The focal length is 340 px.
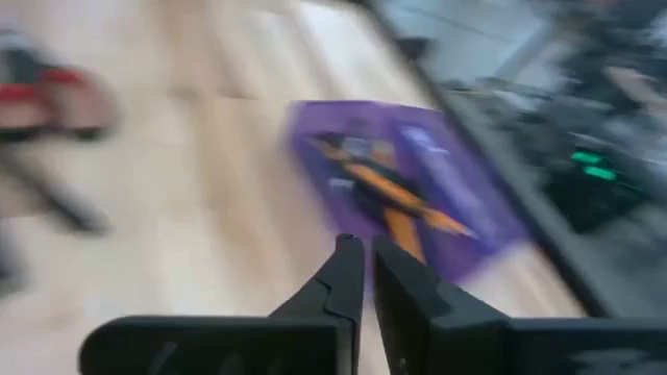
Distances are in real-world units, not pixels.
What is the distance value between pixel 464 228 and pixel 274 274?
0.204 meters

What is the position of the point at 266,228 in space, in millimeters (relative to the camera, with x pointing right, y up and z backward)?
(-55, -32, -274)

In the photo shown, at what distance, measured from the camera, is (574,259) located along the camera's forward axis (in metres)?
0.449

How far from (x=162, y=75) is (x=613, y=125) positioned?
2622 millimetres

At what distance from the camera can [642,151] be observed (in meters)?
1.976

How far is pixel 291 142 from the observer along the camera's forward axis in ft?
1.090

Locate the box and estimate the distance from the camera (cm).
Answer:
(401, 182), 35.1 cm

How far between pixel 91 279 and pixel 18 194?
7.2 cm

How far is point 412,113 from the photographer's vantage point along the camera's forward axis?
47.6cm

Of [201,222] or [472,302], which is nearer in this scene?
[472,302]

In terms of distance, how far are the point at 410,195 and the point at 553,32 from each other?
2686mm

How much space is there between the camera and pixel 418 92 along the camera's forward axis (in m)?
0.565

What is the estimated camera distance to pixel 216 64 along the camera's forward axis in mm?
364

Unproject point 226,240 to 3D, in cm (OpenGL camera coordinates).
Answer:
(-8.0, -3.8, -25.2)

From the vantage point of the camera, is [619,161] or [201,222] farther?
[619,161]

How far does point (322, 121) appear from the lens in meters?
0.353

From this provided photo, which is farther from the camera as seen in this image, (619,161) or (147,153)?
(619,161)

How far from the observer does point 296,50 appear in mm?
458
